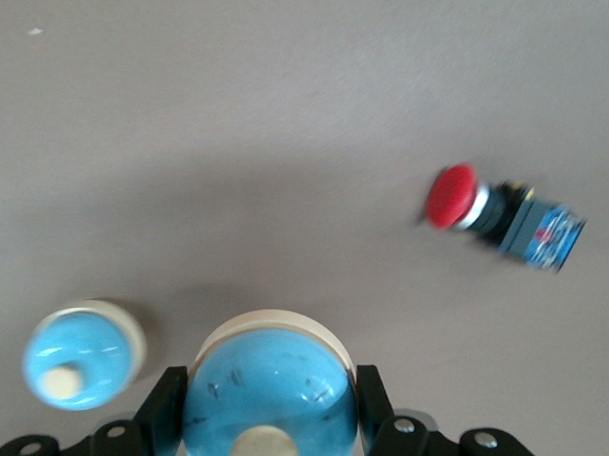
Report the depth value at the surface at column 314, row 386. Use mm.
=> 128
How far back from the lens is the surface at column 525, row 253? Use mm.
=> 236
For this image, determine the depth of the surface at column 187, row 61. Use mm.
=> 237
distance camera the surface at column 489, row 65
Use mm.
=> 243
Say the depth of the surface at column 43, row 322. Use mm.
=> 265
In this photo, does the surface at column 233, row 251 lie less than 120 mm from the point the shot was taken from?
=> No
